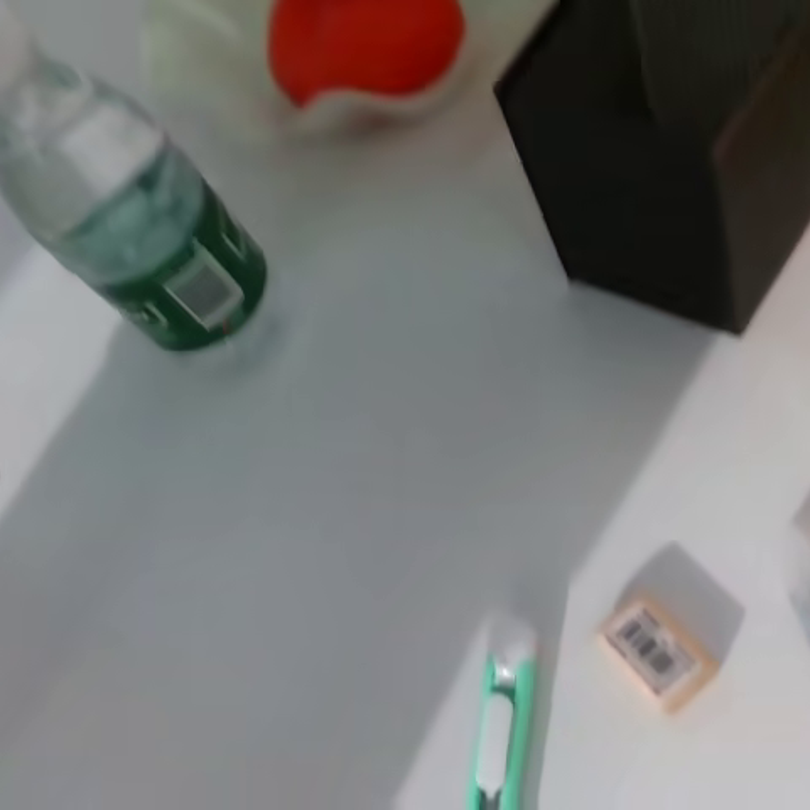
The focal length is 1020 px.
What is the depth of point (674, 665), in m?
0.307
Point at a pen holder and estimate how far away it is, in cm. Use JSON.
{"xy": [692, 152], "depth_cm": 28.0}
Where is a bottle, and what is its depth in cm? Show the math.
Pixel: (120, 203)
Edges: (25, 227), (145, 115)
Span in pixels = sqrt((145 - 25)**2 + (227 - 115)**2) = 164 px
Physical span ~ 5.7 cm
Depth = focal length * physical span / span in pixels = 1020 * 5.7 / 164 = 35.5 cm
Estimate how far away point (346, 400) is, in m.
0.410
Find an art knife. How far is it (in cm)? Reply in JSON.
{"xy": [498, 728], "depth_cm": 31.7}
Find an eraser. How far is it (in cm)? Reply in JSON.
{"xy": [658, 645], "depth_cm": 31.1}
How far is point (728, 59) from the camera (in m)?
0.344
